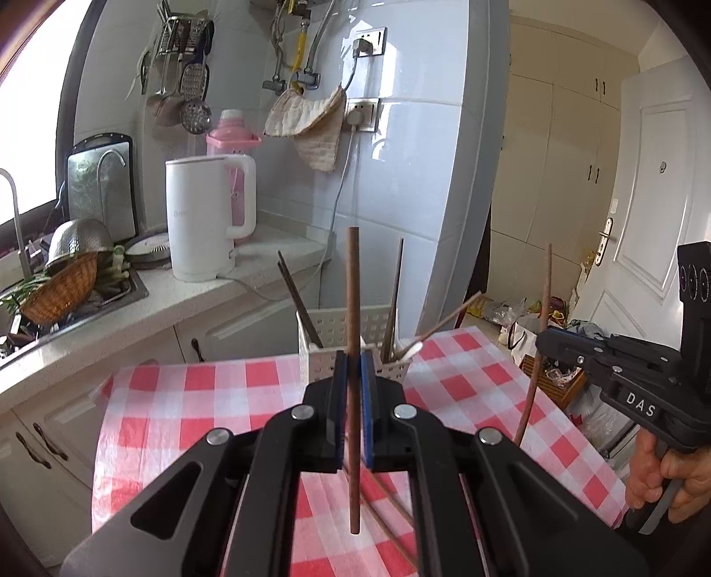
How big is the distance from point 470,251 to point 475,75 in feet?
1.599

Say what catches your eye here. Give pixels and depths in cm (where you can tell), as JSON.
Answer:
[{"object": "table", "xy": [387, 511], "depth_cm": 25.7}, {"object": "white basket", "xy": [331, 351]}]

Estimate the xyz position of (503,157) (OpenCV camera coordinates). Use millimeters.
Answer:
(1200, -1086, 1776)

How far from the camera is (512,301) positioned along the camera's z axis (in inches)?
81.46

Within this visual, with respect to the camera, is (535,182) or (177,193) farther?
(535,182)

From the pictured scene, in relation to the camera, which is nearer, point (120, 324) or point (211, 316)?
point (120, 324)

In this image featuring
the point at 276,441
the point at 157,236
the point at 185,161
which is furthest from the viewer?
the point at 157,236

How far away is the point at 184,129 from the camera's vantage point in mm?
612

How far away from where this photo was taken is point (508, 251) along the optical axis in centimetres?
202.9

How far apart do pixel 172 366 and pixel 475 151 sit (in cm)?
82.5

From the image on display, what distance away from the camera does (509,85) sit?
147.6 cm

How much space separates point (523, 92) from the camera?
143.3cm

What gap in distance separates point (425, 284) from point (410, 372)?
221mm

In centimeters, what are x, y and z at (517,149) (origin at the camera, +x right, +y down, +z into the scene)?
(129.5, -113.6, 167.9)

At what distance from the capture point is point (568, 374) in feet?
3.340

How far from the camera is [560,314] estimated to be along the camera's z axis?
1.667m

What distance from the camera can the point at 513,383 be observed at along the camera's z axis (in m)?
0.476

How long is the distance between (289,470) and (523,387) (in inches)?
22.52
